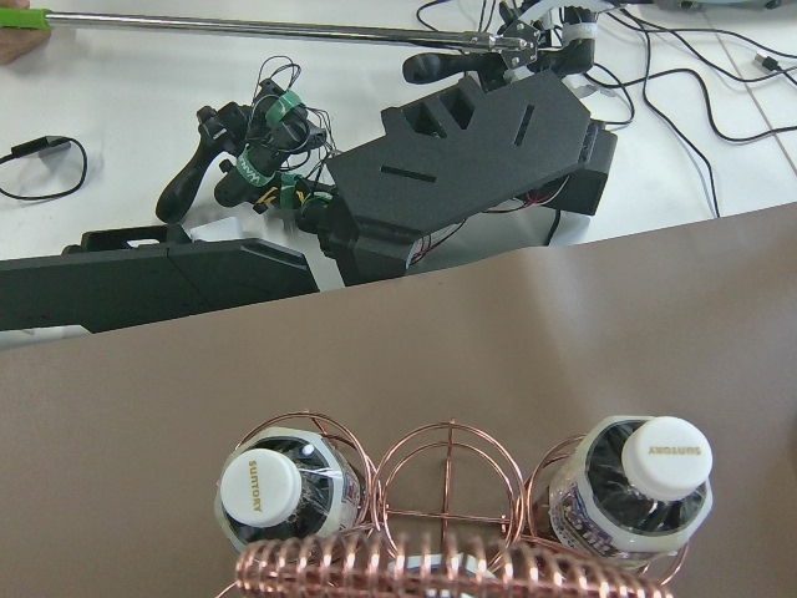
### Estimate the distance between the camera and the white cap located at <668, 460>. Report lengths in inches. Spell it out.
nine inches

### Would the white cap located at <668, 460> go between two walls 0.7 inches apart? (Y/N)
N

